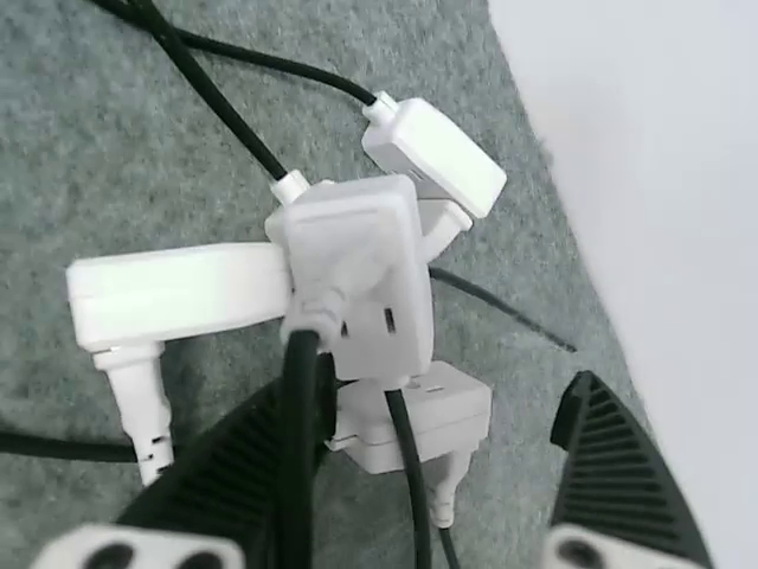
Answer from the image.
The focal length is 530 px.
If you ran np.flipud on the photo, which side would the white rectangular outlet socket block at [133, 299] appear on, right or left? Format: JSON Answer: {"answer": "left"}
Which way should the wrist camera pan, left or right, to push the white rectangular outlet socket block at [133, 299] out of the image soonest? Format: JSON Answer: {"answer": "right"}
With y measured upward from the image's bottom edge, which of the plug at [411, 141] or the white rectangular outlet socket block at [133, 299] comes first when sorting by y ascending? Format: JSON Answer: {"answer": "the white rectangular outlet socket block"}
